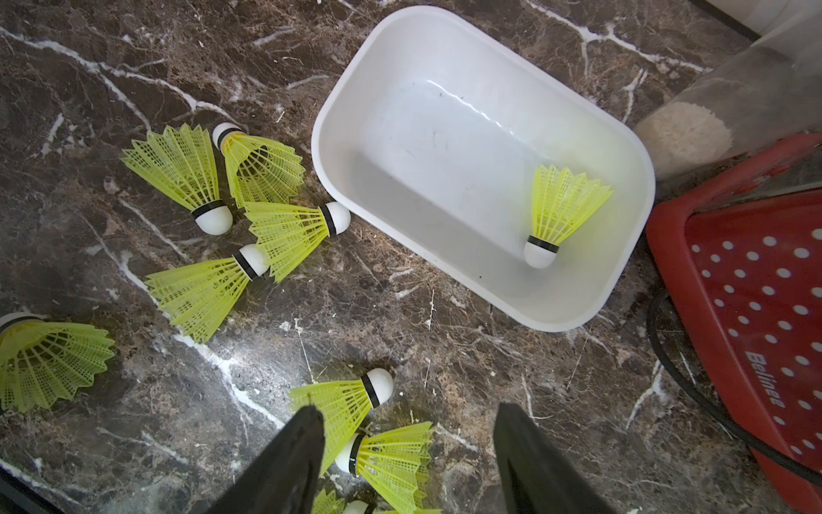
On a centred gripper, which side is a bumper pad against the yellow-green shuttlecock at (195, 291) least needed, left or right?
A) right
B) left
Answer: A
Coming at the yellow-green shuttlecock from the side opposite the gripper: is that from the right or left in the image?
A) left
B) right
Answer: A
